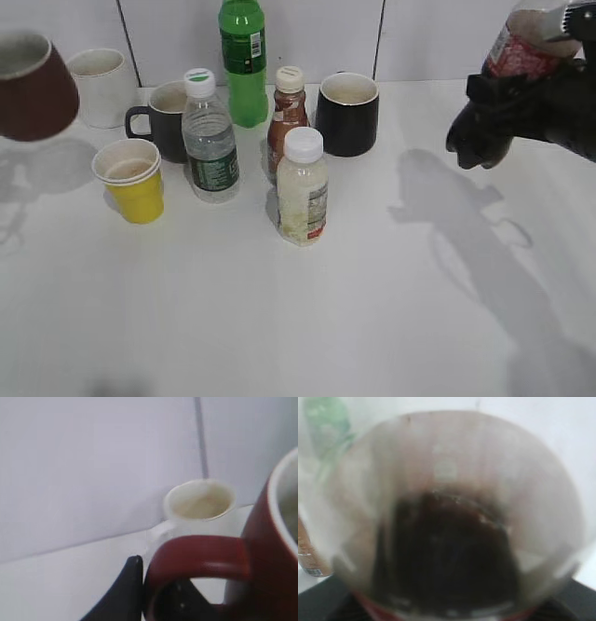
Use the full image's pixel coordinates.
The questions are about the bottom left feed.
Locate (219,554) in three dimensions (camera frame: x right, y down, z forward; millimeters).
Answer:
(22, 14, 89)

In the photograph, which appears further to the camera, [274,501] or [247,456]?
[247,456]

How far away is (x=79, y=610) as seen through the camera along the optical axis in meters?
0.33

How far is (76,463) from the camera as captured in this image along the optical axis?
1.155 feet

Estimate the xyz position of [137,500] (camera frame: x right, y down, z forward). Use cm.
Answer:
(-1.6, -1.3, 39.7)

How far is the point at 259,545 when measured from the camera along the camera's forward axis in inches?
3.29

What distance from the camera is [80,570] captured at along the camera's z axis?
1.259 ft

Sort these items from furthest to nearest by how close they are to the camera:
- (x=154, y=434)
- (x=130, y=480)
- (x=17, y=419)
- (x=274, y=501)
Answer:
(x=130, y=480)
(x=154, y=434)
(x=17, y=419)
(x=274, y=501)

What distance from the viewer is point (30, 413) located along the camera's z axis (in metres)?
0.31

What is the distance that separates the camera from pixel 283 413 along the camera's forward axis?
0.36m

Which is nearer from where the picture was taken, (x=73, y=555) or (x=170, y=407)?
(x=170, y=407)

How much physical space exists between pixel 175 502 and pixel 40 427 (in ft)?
0.59

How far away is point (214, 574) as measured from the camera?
8.7 cm

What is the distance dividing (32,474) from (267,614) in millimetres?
330

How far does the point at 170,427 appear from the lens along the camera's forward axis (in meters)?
0.34

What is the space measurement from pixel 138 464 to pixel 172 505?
72 millimetres

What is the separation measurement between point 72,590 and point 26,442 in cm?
18.9
